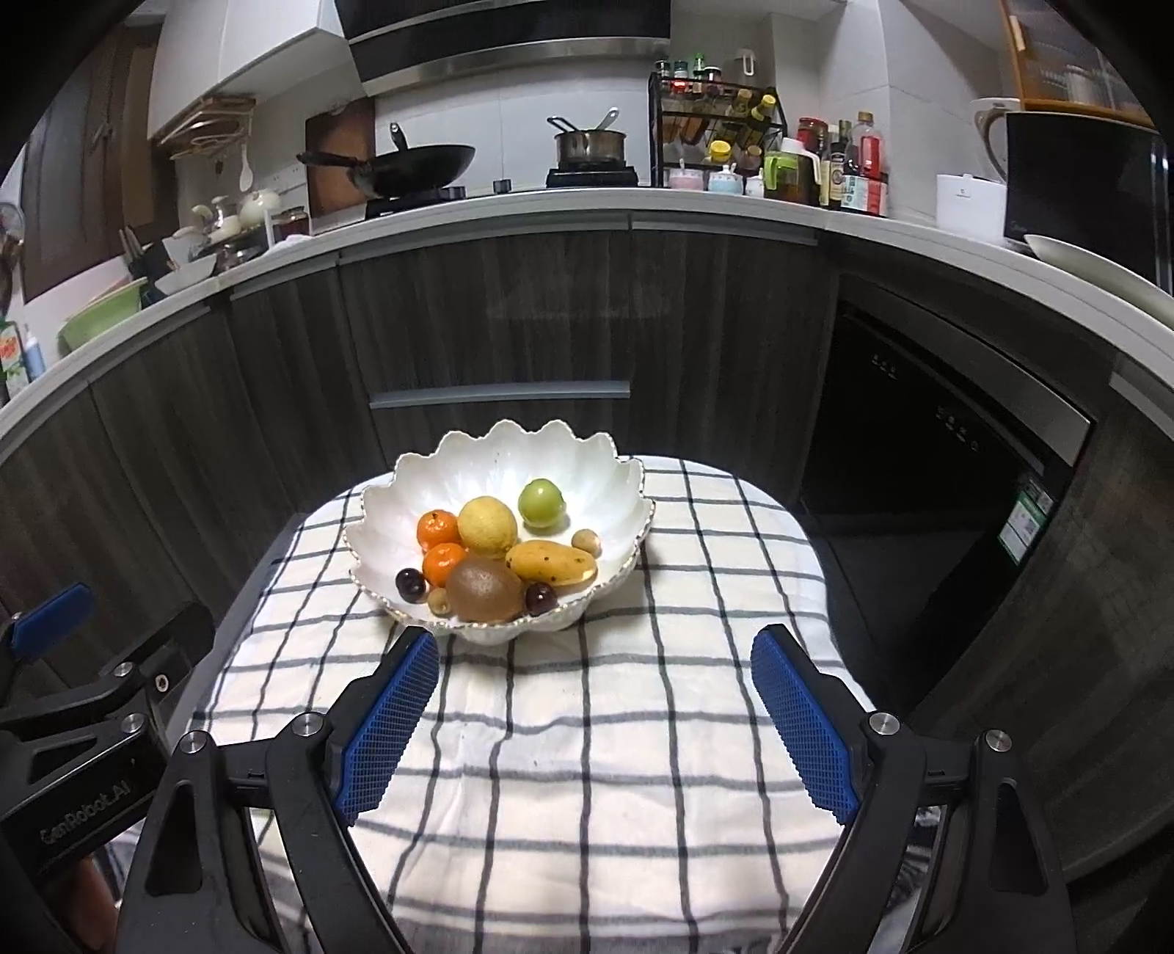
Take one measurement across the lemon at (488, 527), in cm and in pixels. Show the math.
Physical span ~ 5.5 cm
Edge pixels: (458, 527), (516, 527)
Span in pixels = 516 - 458 = 58 px
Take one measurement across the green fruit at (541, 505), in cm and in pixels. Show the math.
Physical span ~ 4.7 cm
Edge pixels: (529, 483), (552, 525)
Span in pixels = sqrt((552 - 529)**2 + (525 - 483)**2) = 48 px
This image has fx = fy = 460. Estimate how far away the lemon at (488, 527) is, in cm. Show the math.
Distance from the camera = focal length * physical span / span in pixels = 460 * 5.5 / 58 = 43.6 cm
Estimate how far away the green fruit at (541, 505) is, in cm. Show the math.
Distance from the camera = focal length * physical span / span in pixels = 460 * 4.7 / 48 = 45.0 cm
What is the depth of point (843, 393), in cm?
75.2
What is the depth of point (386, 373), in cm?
90.0
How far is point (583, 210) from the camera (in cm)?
68.9
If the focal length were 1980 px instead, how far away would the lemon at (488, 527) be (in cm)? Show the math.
Distance from the camera = focal length * physical span / span in pixels = 1980 * 5.5 / 58 = 187.8 cm
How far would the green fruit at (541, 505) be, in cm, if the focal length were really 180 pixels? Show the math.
Distance from the camera = focal length * physical span / span in pixels = 180 * 4.7 / 48 = 17.6 cm
